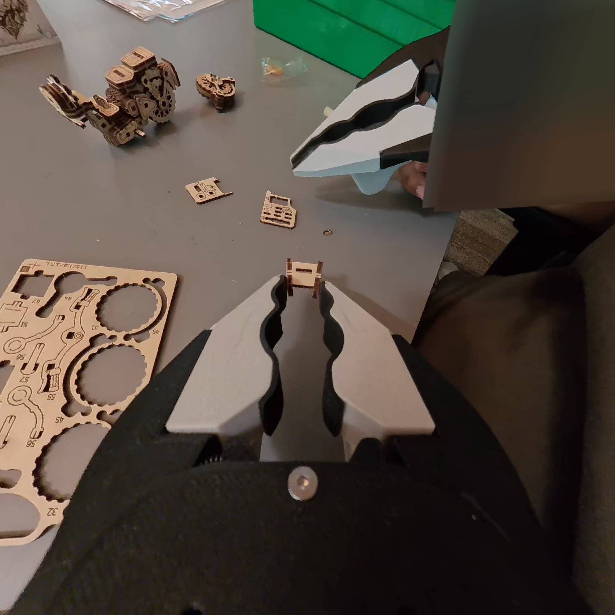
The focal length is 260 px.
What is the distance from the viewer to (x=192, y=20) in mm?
347

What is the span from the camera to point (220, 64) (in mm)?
314

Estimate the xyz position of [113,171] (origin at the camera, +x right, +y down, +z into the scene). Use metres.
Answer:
(-0.158, -0.110, 0.209)

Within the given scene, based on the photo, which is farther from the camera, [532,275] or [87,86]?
[87,86]

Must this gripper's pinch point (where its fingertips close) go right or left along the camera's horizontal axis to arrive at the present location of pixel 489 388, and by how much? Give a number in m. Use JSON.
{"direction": "right", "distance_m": 0.111}

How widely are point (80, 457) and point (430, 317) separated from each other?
9.61 inches

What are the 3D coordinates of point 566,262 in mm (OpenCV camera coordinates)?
(298, -51, 297)

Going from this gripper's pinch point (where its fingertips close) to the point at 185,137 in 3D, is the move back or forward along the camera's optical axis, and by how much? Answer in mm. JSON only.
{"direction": "forward", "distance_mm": 92}

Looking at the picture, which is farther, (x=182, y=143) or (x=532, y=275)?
(x=182, y=143)

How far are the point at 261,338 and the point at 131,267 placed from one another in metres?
0.14

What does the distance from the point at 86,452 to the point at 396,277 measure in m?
0.23

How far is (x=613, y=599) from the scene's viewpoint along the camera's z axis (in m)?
0.09

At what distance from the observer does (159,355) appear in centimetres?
15.5

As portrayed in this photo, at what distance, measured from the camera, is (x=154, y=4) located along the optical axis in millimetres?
343

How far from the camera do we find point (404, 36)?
31.4cm

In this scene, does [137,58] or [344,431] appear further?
[137,58]

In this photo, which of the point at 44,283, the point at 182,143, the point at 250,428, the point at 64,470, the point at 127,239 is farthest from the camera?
the point at 182,143

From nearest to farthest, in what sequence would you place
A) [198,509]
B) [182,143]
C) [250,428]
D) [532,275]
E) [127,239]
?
[198,509], [250,428], [127,239], [532,275], [182,143]

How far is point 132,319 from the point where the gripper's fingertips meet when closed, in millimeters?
112

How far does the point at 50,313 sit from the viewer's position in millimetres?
151

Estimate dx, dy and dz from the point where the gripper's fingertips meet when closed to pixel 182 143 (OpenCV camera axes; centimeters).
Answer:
(-11.6, -13.7, 8.7)

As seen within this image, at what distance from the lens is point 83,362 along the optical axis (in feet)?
0.47

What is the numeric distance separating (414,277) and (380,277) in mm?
32

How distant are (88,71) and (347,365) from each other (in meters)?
0.39

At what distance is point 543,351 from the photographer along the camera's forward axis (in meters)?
0.16

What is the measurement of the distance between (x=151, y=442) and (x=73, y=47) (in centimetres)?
42.5

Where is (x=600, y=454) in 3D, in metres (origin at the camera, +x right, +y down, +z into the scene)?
(0.121, 0.061, 0.107)
